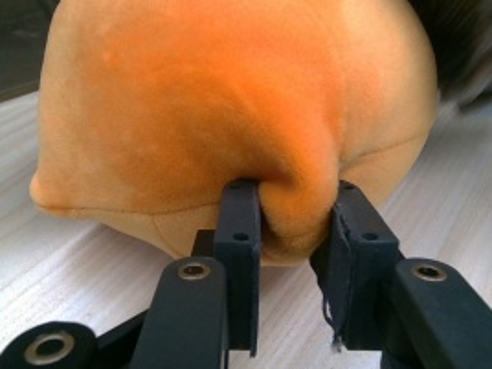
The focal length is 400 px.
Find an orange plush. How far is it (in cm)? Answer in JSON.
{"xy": [228, 76], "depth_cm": 8.8}
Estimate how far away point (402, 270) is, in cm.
7.1
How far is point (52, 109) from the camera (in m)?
0.109
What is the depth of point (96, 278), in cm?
15.3
